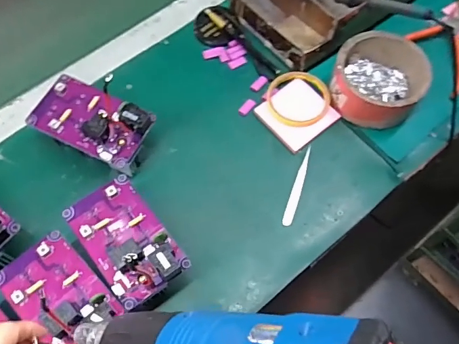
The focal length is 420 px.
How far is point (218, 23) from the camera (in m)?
0.62
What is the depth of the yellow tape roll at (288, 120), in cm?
57.5
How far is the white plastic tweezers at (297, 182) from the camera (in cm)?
54.4
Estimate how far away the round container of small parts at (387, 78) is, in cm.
57.2
